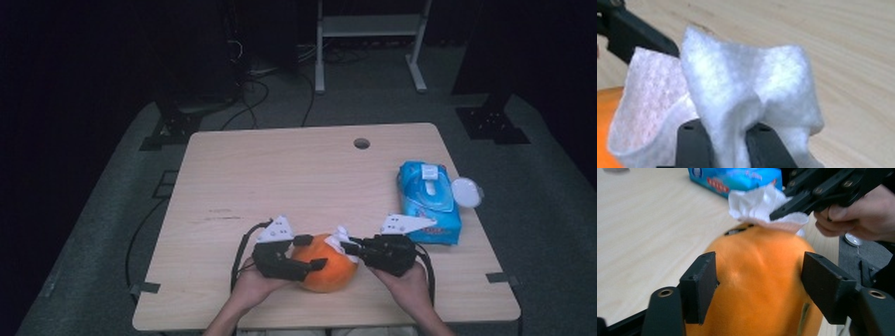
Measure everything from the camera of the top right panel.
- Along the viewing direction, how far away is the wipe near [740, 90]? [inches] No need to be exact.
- It's about 4 in away.
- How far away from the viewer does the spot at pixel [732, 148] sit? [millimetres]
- 91 mm from the camera.
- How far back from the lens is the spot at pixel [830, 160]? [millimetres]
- It's roughly 227 mm from the lens.
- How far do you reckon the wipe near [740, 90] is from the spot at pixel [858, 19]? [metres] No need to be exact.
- It's about 0.29 m.
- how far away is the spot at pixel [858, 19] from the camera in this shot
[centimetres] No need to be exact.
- Looks like 36 cm.
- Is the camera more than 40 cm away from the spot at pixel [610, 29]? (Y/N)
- N.
